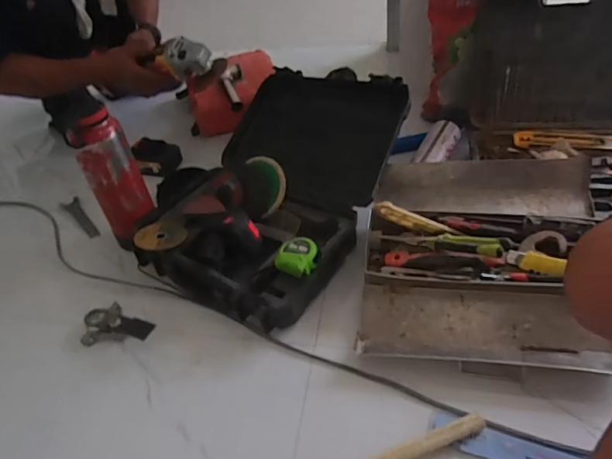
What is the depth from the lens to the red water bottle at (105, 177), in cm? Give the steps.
Edges: (75, 123), (132, 245)
Physical size parallel to the image plane ≈ 24.3 cm
Apparent size = √((132 - 75)² + (245 - 123)²) = 135 px
Focal length ≈ 460 px
Distance = focal length · physical size / apparent size = 460 · 24.3 / 135 = 82.8 cm
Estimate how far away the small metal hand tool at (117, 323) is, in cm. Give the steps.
Edges: (83, 335), (155, 326)
Physical size parallel to the image plane ≈ 11.8 cm
Apparent size = √((155 - 83)² + (335 - 326)²) = 73 px
Distance = focal length · physical size / apparent size = 460 · 11.8 / 73 = 74.4 cm
